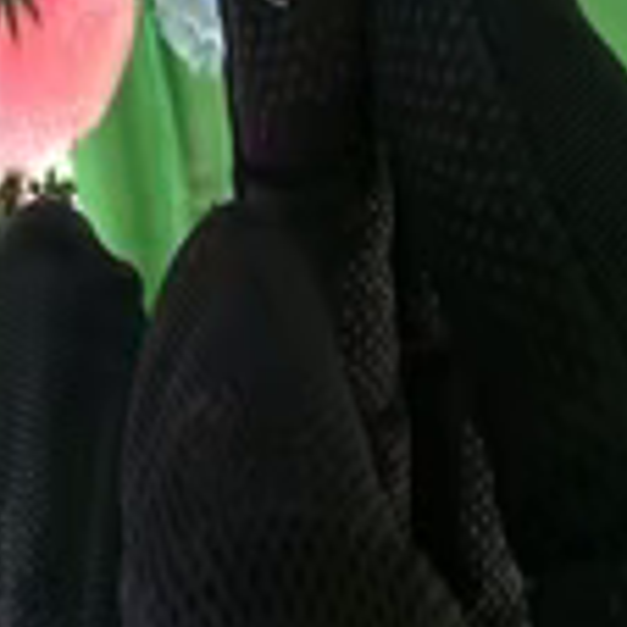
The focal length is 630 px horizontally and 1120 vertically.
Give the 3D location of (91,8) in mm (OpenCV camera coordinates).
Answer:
(-47, -37, 129)

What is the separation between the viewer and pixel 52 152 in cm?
13.2

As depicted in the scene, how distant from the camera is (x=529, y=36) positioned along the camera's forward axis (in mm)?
68

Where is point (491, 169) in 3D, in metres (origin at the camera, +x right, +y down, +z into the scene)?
(0.018, -0.009, 0.067)

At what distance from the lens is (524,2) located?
0.229 ft

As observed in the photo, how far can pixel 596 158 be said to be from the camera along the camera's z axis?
0.066 meters

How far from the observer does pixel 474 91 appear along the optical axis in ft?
0.226

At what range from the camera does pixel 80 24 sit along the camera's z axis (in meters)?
0.129

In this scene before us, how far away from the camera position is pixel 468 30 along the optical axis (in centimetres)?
7.0

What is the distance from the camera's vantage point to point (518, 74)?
0.067 meters

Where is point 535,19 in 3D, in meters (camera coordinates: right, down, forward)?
(0.024, -0.018, 0.069)

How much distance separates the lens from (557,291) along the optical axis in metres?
0.064
